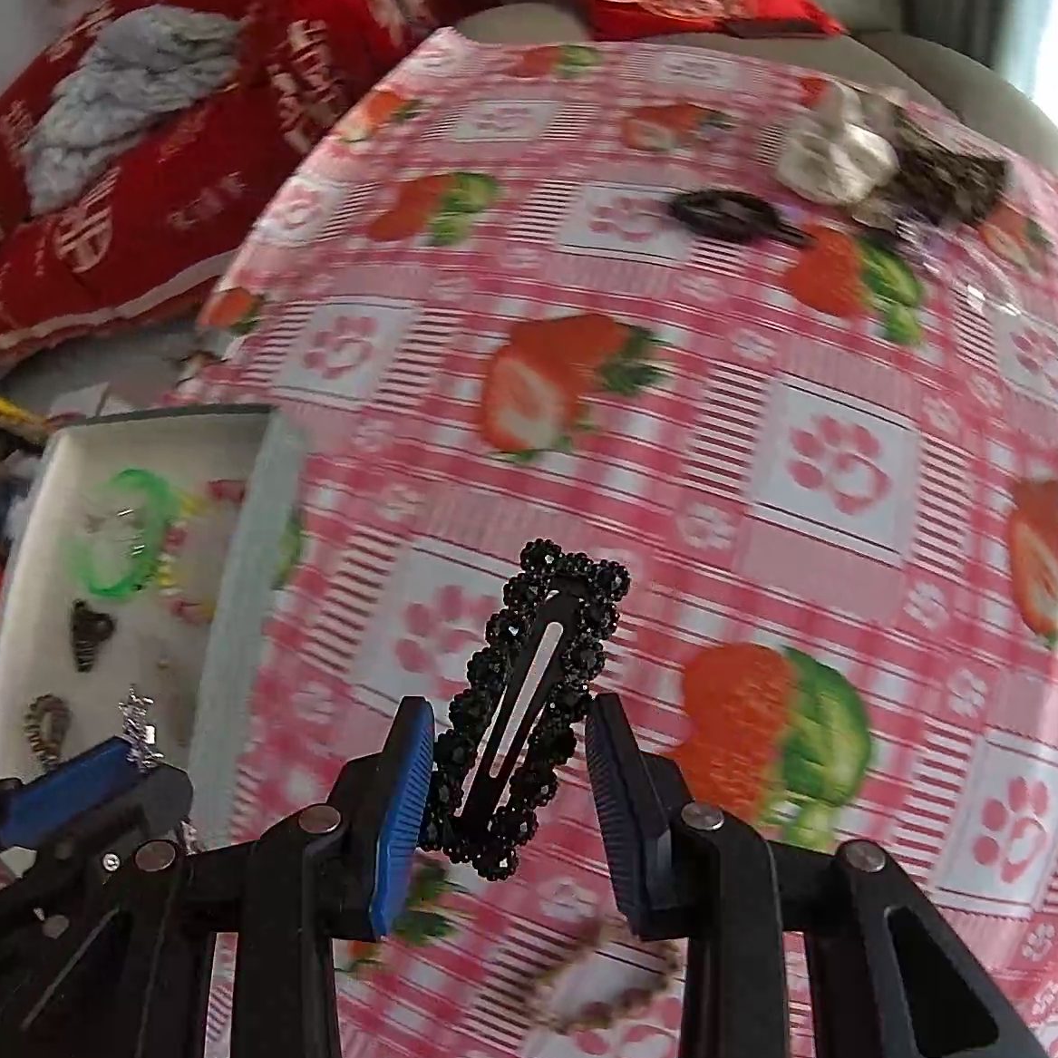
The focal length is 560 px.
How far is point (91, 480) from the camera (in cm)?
29.2
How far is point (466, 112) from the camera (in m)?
0.335
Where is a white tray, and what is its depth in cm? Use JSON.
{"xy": [196, 443], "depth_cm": 26.6}
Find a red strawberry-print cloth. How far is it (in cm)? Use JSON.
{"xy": [926, 497], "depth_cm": 18.5}
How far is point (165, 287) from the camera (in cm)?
102.0
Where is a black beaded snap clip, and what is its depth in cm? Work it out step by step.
Position in the image: (568, 590)
Edges: (469, 684), (572, 729)
Apparent span = sqrt((572 - 469)**2 + (729 - 684)**2) = 112 px
Physical span ~ 2.5 cm
Depth = focal length * physical span / apparent span = 560 * 2.5 / 112 = 12.5 cm
